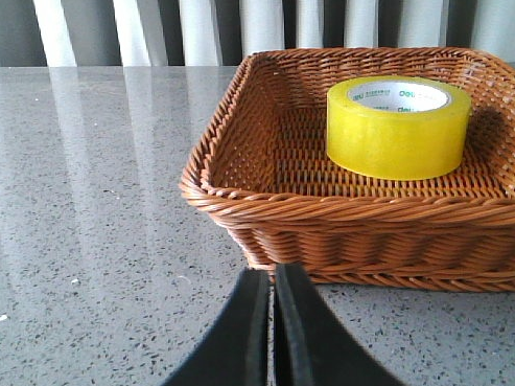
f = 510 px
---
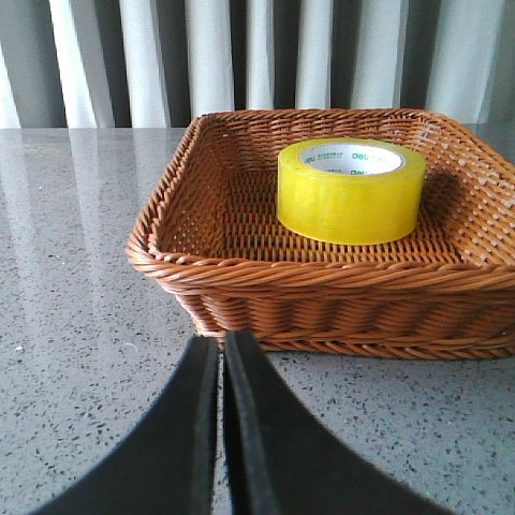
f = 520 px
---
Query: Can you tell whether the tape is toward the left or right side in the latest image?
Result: right
